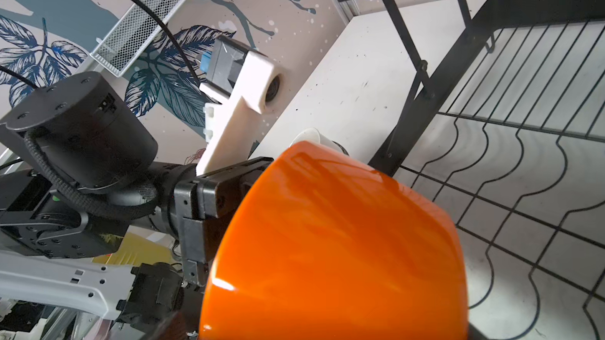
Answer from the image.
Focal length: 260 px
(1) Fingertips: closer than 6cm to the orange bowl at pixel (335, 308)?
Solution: Yep.
